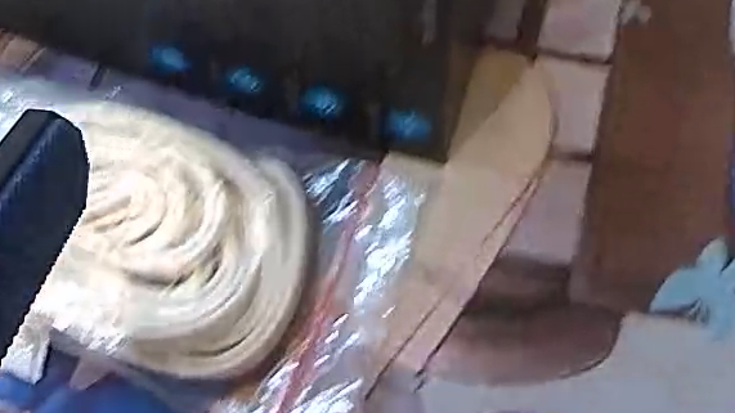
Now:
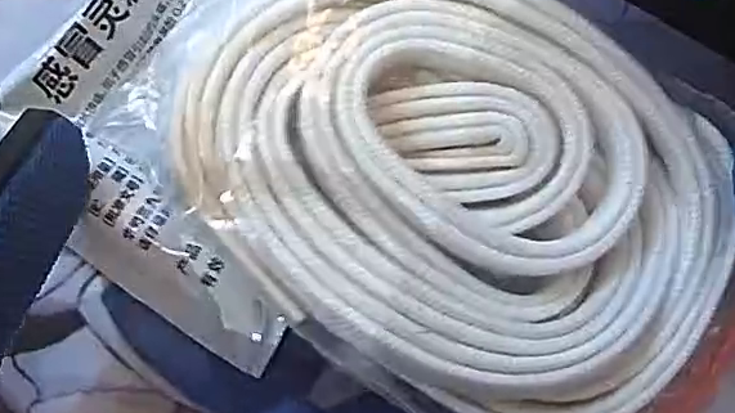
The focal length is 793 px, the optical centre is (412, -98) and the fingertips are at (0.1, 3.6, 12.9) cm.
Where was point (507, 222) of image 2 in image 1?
[147, 247]
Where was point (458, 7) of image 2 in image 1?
[105, 133]
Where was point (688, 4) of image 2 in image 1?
[250, 99]
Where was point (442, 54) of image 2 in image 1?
[92, 156]
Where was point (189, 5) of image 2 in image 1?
out of view
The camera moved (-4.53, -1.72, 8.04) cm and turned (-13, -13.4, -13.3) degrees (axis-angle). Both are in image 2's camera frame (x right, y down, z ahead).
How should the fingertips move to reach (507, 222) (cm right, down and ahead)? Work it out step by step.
Match in image 1: (147, 247)
Lens distortion: too large to triangulate
Depth by eye ≈ 10.3 cm
Right of the camera ≈ 1.3 cm
Down from the camera ≈ 4.4 cm
Offset = (right, down, depth) - fingertips = (1.3, 4.4, 10.3) - (0.1, 3.6, 12.9) = (1.2, 0.8, -2.6) cm
Is that point where the fingertips would close? maybe
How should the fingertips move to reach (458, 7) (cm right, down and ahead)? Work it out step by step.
Match in image 1: (105, 133)
Lens distortion: too large to triangulate
Depth by eye ≈ 11.6 cm
Right of the camera = (x - centre x) × depth / focal length = (458 - 412) × 11.6 / 793 = 0.7 cm
Down from the camera = (y - centre y) × depth / focal length = (7 - (-98)) × 11.6 / 793 = 1.5 cm
Offset = (right, down, depth) - fingertips = (0.7, 1.5, 11.6) - (0.1, 3.6, 12.9) = (0.6, -2.1, -1.3) cm
Is that point where the fingertips would close? no
